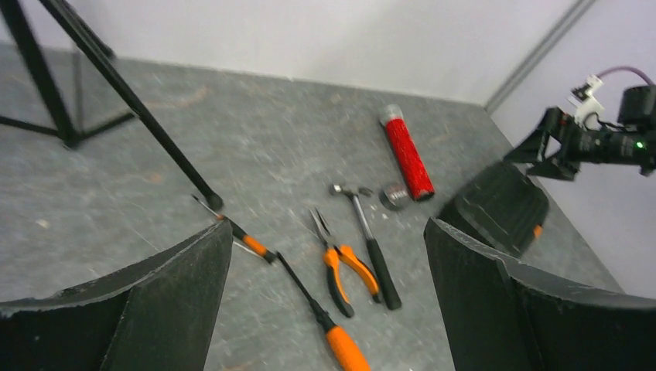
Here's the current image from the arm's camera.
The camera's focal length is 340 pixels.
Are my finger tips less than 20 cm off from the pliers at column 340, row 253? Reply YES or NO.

NO

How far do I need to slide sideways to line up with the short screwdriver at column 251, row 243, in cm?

left: 10 cm

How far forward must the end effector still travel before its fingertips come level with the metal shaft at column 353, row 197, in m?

0.26 m

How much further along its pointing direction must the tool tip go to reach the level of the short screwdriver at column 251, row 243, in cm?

14 cm

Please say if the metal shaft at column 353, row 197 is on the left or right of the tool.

right

